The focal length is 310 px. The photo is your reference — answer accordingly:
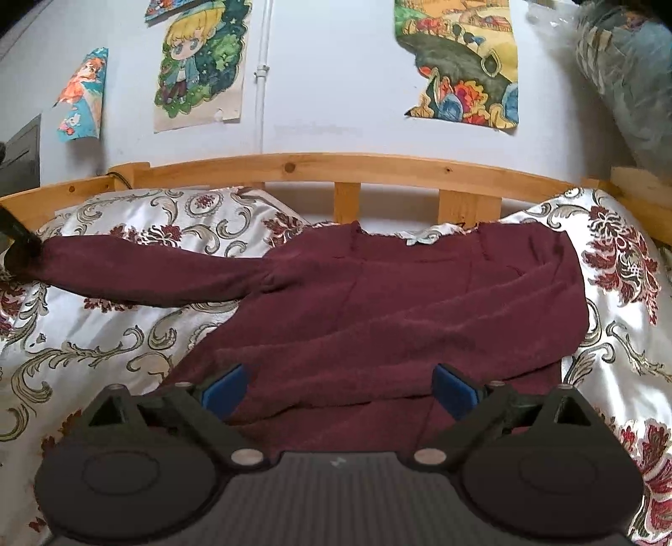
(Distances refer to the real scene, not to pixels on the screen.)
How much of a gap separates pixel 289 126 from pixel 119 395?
2.042 ft

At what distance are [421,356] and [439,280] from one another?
0.111 metres

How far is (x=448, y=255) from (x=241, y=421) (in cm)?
31.7

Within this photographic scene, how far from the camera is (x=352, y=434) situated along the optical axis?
0.630 feet

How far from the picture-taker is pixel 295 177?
1.764 ft

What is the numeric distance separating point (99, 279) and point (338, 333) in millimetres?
314

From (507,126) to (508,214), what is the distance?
190 millimetres

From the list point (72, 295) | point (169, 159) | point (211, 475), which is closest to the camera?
point (211, 475)

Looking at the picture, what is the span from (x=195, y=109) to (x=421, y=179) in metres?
0.527

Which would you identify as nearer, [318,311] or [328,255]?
[318,311]

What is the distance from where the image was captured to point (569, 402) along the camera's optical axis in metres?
0.070

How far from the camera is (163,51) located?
51.7cm

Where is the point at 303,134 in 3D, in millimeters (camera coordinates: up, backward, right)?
(318, -572, -76)

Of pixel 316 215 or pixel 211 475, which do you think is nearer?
pixel 211 475

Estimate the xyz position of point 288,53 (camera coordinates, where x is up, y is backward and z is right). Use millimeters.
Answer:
(499, -506, -109)

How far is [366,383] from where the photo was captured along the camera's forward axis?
0.782 feet

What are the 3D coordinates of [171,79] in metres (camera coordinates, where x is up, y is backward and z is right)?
(0.520, -0.545, -0.415)

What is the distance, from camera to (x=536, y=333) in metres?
0.255

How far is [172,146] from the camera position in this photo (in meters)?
0.610

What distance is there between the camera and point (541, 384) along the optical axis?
0.215 m

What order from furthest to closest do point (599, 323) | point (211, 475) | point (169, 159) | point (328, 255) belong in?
point (169, 159), point (328, 255), point (599, 323), point (211, 475)

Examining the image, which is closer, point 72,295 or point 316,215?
point 72,295

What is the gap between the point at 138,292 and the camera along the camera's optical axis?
0.332 meters
